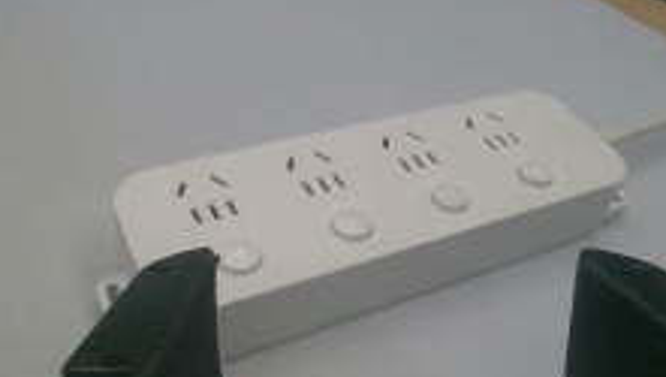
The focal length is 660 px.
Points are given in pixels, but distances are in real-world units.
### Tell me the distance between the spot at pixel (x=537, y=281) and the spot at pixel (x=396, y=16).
about 8.3 inches

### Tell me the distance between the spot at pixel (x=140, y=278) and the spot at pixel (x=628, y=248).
about 9.8 inches

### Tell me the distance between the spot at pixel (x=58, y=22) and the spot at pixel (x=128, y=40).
about 1.6 inches

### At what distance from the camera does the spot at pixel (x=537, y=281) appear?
about 10.4 inches

